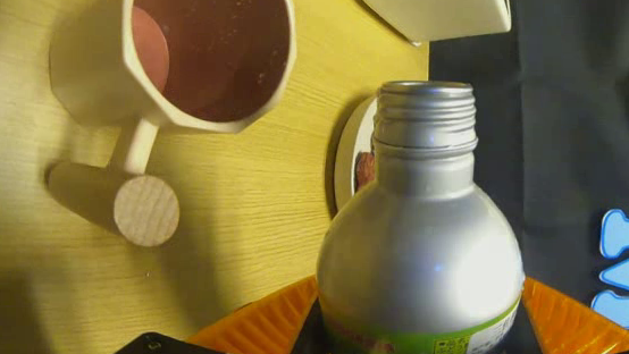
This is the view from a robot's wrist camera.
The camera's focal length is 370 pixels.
(1) Could you check if the coaster @ x=354, y=151 is closer to the camera than 0.46 m?
[A] No
[B] Yes
Solution: [B]
(2) please estimate depth for the aluminium bottle @ x=421, y=242
[A] 0.09 m
[B] 0.05 m
[C] 0.27 m
[D] 0.15 m
Solution: [A]
(3) Of pixel x=269, y=182 and pixel x=498, y=269, which lies nearer to the camera?
[A] pixel x=269, y=182
[B] pixel x=498, y=269
Solution: [B]
